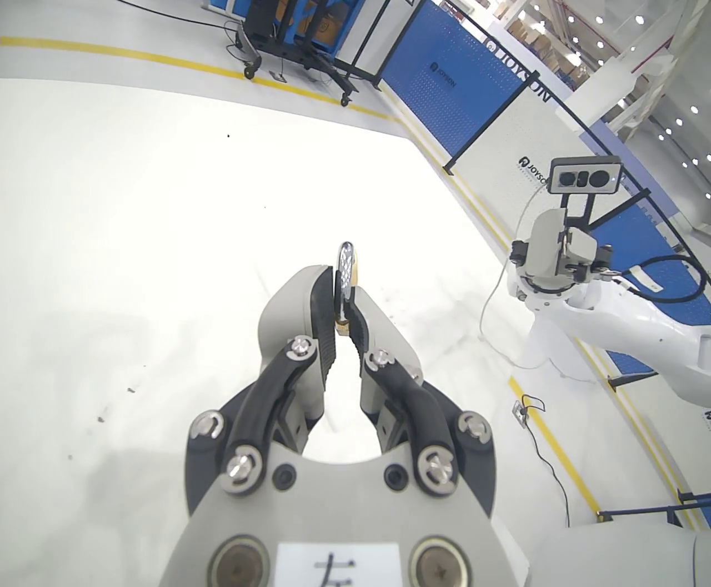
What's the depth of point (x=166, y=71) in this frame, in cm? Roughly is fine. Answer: 144 cm
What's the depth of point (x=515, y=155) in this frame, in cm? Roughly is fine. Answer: 260 cm
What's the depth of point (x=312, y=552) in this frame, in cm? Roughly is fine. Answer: 5 cm
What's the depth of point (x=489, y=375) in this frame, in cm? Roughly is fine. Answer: 43 cm
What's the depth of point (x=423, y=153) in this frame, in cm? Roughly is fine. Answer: 308 cm
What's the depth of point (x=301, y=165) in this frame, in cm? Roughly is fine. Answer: 40 cm
